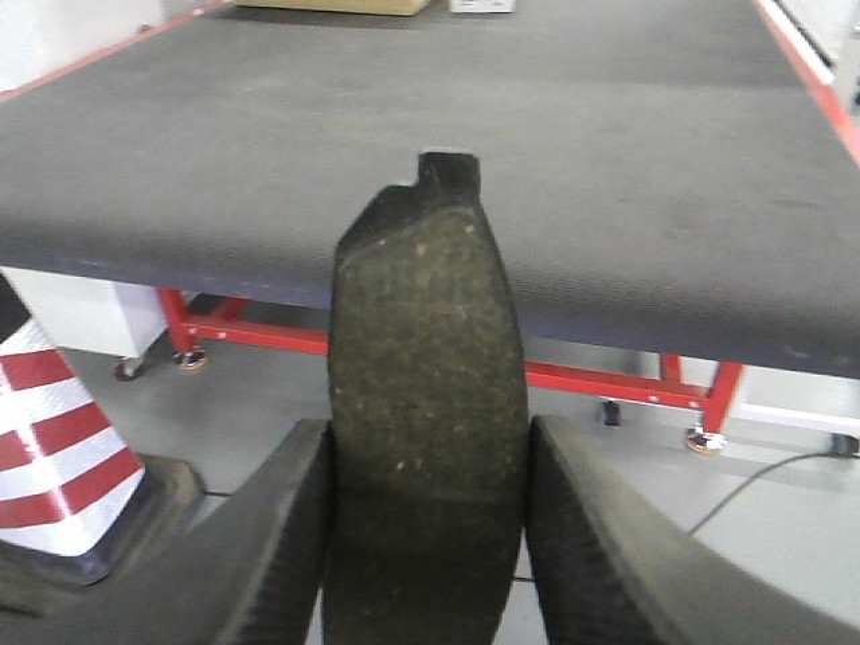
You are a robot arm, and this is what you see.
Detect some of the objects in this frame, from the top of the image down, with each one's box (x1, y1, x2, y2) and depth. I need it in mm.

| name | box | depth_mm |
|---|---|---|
| white box | [1, 267, 167, 357] | 1530 |
| red and white striped object | [0, 318, 144, 556] | 1121 |

